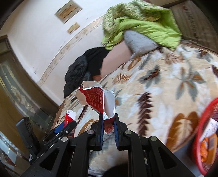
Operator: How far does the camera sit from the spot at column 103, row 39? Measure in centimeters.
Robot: Approximately 75.9 cm.
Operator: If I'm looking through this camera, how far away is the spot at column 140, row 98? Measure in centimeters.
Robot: The depth is 29.8 cm.
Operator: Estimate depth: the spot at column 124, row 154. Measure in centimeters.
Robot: About 18.9 cm.
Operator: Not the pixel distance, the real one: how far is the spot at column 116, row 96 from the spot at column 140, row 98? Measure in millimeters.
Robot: roughly 138 mm
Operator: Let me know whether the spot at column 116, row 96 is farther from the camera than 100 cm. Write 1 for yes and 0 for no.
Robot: 0
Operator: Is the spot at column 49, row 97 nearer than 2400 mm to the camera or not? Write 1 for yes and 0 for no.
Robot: 1
